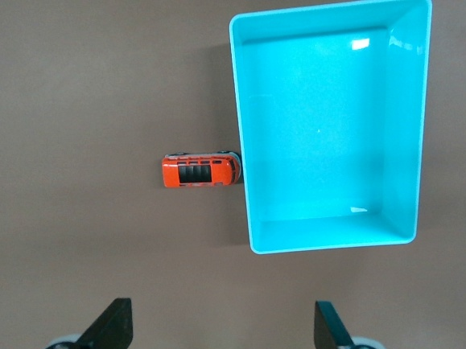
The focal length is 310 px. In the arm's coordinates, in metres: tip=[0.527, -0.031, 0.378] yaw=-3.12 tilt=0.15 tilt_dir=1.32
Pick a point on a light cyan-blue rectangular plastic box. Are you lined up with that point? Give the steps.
Light cyan-blue rectangular plastic box: at (331, 76)
Where the gripper would land: (244, 184)
Gap right in the picture ~ 0.133 m
Gap up in the picture ~ 0.149 m
Picture right, in the arm's axes = (cos(yaw), sin(yaw)) = (cos(-3.12), sin(-3.12)) = (-1.000, -0.022)
Picture up, in the arm's axes = (-sin(yaw), cos(yaw)) = (0.022, -1.000)
Move = gap right * picture right + gap up * picture up = 0.133 * (-1.000, -0.022) + 0.149 * (0.022, -1.000) = (-0.130, -0.152) m
New position = tip + move = (0.527, -0.031) + (-0.130, -0.152) = (0.397, -0.183) m
Length of the move = sqrt((-0.130)**2 + (-0.152)**2) = 0.200 m
Lined up (within 0.02 m)? 0.200 >= 0.02, so no
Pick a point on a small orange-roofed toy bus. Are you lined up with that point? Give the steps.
Small orange-roofed toy bus: at (184, 169)
Where the gripper would land: (244, 184)
Gap right in the picture ~ -0.093 m
Gap up in the picture ~ 0.014 m
Picture right, in the arm's axes = (cos(yaw), sin(yaw)) = (cos(-3.12), sin(-3.12)) = (-1.000, -0.022)
Picture up, in the arm's axes = (-sin(yaw), cos(yaw)) = (0.022, -1.000)
Move = gap right * picture right + gap up * picture up = -0.093 * (-1.000, -0.022) + 0.014 * (0.022, -1.000) = (0.093, -0.012) m
New position = tip + move = (0.527, -0.031) + (0.093, -0.012) = (0.620, -0.043) m
Length of the move = sqrt(0.093**2 + (-0.012)**2) = 0.094 m
Lined up (within 0.02 m)? 0.094 >= 0.02, so no
